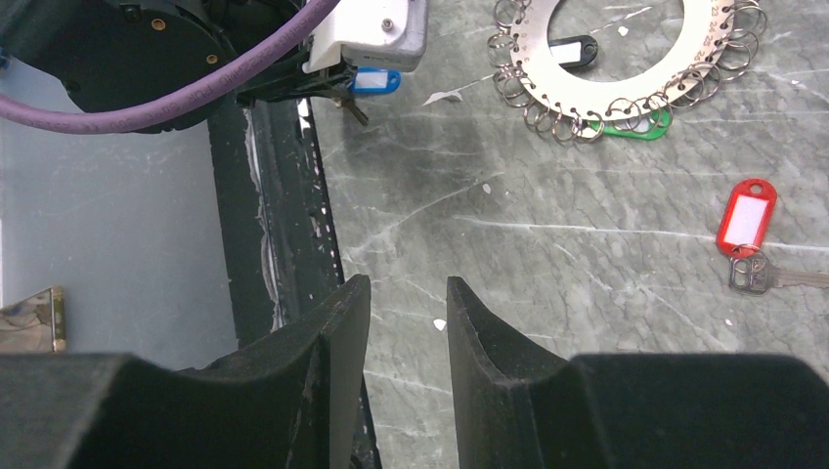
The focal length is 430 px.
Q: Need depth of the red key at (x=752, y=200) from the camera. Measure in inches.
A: 9.8 inches
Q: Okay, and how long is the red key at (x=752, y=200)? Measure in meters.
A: 0.050 meters
